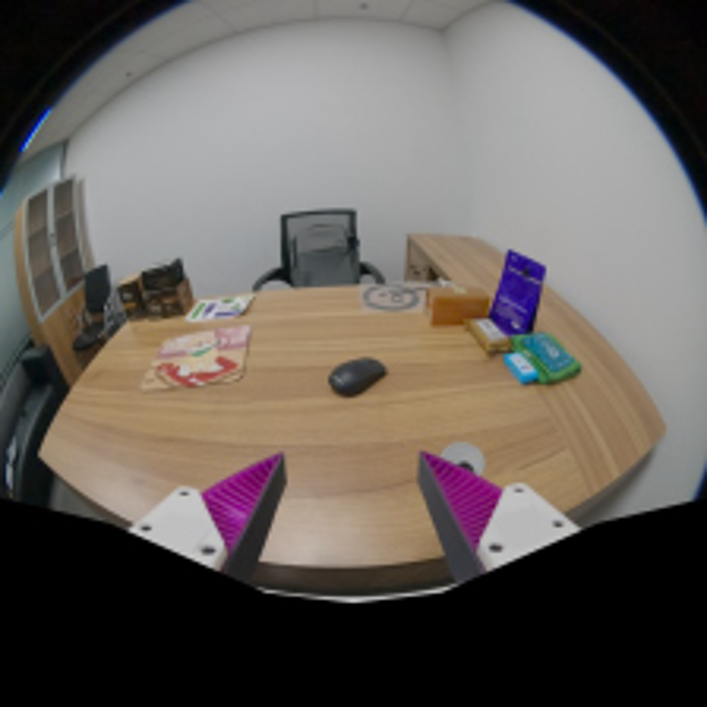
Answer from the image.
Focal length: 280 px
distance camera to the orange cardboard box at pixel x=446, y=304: 24 in
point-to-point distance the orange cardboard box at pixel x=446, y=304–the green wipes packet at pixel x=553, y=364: 11 in
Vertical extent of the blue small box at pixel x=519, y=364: 1 in
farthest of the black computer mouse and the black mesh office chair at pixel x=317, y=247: the black mesh office chair
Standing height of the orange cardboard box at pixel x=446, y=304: 3 in
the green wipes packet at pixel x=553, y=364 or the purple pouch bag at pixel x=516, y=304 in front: the green wipes packet
